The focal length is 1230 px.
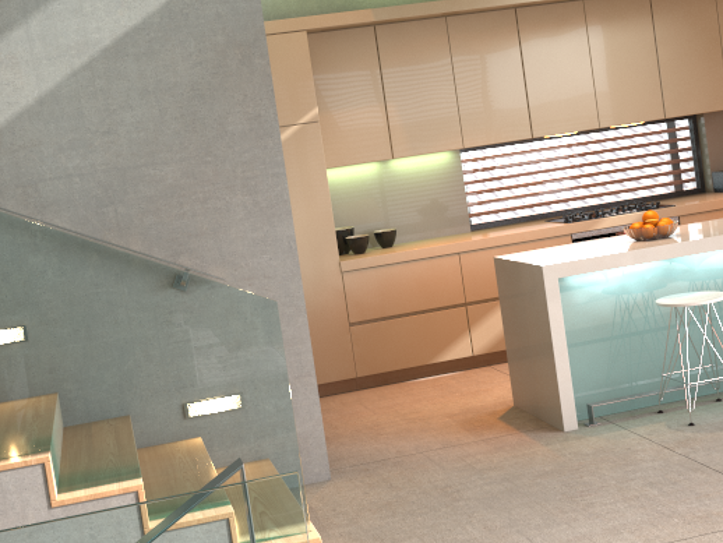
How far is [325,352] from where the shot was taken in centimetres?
841

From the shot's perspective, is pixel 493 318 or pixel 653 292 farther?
pixel 493 318

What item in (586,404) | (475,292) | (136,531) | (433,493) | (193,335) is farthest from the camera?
(475,292)

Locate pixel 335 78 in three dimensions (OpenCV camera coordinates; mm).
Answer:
(-179, -1339, 8518)

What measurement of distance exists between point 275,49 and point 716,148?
3683mm

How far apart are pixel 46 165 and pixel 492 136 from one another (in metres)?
3.79

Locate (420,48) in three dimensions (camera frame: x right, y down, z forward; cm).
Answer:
(42, -158, 864)

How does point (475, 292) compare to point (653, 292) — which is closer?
point (653, 292)

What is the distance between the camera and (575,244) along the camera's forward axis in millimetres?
7315

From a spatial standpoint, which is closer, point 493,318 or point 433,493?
point 433,493

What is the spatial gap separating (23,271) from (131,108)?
1.57 meters

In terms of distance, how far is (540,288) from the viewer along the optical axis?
21.7 ft

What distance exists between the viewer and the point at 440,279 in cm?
855

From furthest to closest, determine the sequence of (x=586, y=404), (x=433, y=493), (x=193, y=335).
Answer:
(x=586, y=404) → (x=433, y=493) → (x=193, y=335)

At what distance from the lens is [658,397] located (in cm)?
692

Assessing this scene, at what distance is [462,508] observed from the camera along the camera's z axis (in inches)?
219

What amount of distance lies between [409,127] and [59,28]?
3289 millimetres

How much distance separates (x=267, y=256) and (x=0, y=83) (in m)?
1.54

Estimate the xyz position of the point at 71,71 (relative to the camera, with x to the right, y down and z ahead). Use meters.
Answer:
(-1.40, -0.97, 5.94)

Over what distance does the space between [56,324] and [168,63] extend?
5.94 ft

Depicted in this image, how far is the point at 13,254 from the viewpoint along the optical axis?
467cm

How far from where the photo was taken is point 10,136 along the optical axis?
590 centimetres

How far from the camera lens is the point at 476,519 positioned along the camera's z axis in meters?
5.39
